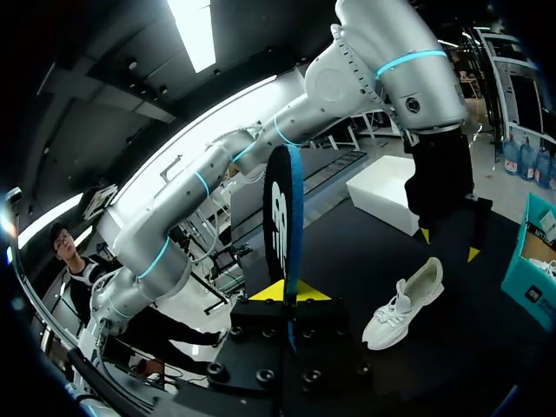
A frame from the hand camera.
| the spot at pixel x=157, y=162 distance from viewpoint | 3.77 m |
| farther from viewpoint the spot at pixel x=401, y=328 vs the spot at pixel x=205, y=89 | the spot at pixel x=205, y=89 |
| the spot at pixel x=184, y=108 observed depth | 3.54 m |
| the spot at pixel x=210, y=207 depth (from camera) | 4.22 m |
